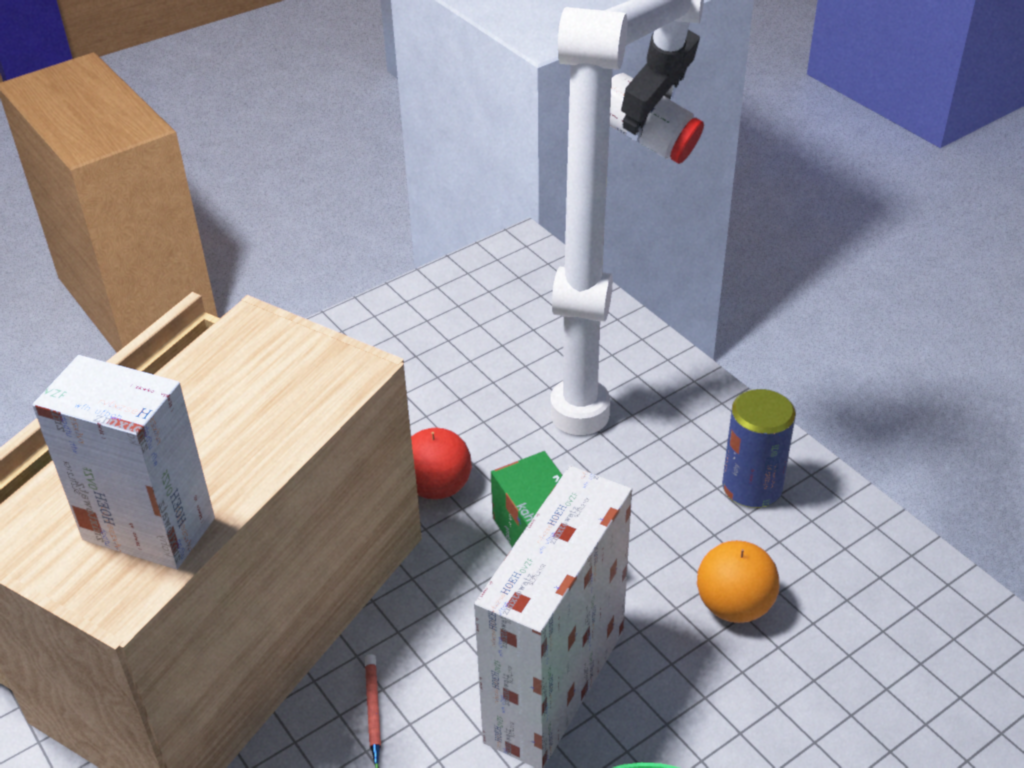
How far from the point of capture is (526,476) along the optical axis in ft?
4.491

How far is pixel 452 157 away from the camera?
2408 mm

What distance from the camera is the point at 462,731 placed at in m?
1.236

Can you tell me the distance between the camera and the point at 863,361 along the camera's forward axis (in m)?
2.837

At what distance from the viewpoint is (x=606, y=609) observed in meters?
1.226

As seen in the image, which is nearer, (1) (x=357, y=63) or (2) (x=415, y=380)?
(2) (x=415, y=380)

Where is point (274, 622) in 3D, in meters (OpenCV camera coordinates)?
(-0.215, 0.216, 1.196)

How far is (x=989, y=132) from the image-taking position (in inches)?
137.18

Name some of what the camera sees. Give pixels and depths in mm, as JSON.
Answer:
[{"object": "box", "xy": [126, 460], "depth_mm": 982}, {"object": "pen", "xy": [373, 707], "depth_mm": 1244}]

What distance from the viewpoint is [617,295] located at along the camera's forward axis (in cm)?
170.3

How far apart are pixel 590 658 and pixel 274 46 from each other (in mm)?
3048

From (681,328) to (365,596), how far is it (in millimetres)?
1474

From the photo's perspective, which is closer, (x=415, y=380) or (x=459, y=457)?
(x=459, y=457)

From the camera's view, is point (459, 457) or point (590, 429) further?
point (590, 429)

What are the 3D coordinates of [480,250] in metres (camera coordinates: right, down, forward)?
(-0.042, -0.180, 1.779)

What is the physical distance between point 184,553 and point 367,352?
0.280 metres

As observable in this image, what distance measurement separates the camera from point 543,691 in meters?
1.122

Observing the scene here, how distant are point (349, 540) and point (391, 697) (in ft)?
0.510
